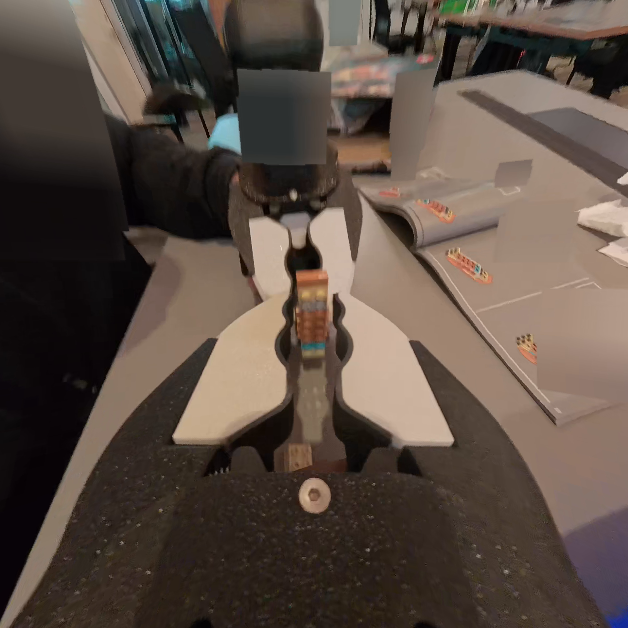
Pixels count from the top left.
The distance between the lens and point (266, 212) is 19.4 centimeters.
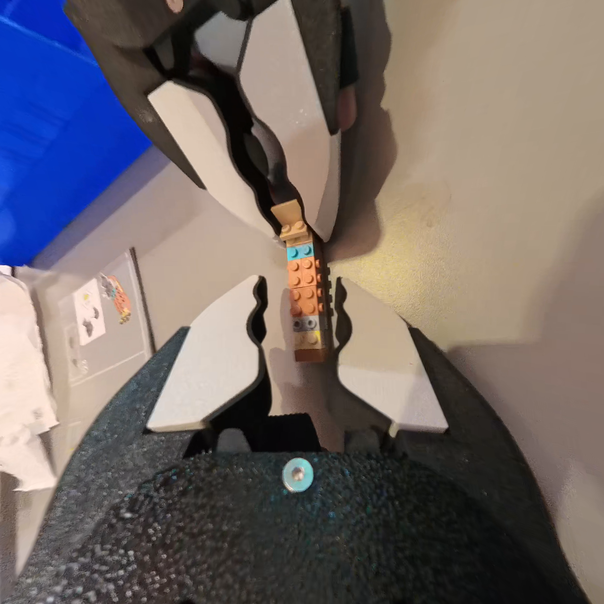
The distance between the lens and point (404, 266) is 13.2 centimeters.
